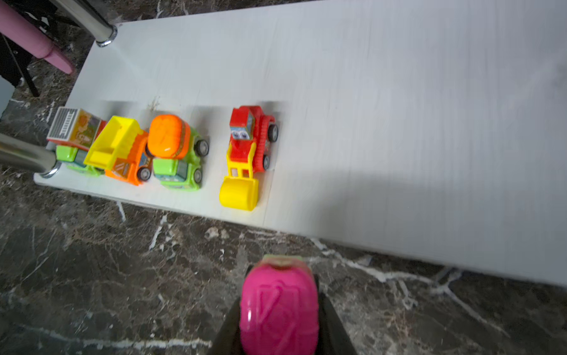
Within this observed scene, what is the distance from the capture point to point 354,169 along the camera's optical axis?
0.150m

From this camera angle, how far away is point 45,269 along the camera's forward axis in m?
0.266

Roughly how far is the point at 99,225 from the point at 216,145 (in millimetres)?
215

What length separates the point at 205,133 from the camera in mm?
188

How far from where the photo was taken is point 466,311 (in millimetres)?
166

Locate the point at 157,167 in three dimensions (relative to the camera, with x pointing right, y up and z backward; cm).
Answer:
(-9.2, 0.7, -15.2)

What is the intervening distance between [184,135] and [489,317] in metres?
0.262

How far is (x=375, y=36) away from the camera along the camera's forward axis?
6.99 inches

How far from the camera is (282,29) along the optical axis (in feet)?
0.666

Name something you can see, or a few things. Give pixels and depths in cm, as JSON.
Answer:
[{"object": "pink vehicle", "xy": [279, 316], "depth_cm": 6.6}]

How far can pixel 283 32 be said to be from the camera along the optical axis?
0.202 metres

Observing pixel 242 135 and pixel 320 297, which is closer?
pixel 320 297

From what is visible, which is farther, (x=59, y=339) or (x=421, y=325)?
(x=59, y=339)

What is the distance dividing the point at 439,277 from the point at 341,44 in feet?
0.649

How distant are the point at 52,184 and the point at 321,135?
0.900ft

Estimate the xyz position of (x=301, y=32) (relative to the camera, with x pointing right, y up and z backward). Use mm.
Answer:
(16, 122, -197)

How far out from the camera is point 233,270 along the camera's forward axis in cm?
21.4

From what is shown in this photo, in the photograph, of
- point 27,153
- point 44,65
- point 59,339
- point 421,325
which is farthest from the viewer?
point 44,65
